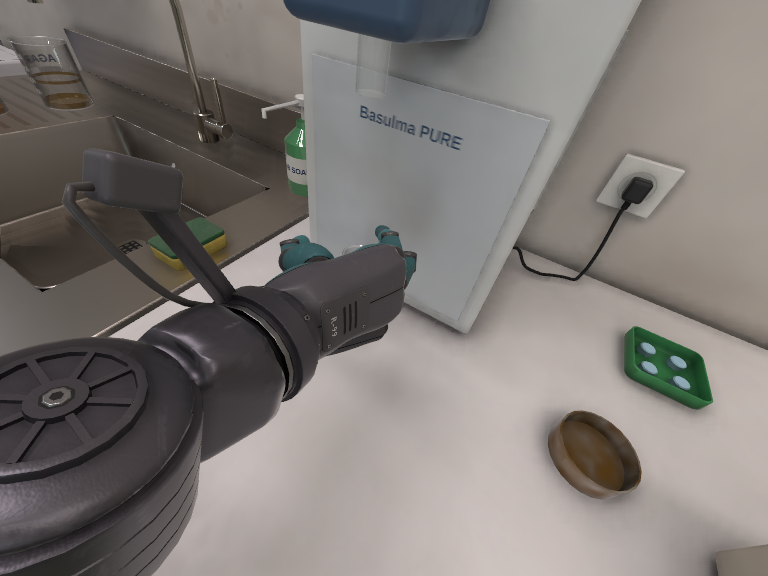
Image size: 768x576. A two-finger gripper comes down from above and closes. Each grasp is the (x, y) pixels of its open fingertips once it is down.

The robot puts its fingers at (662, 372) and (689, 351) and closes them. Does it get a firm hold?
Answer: Yes

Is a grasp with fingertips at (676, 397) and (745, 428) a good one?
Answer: No

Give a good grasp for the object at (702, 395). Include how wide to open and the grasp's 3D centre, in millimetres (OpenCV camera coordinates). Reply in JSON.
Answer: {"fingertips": [[652, 372], [716, 404]], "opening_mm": 81, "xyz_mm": [433, 144, 448]}

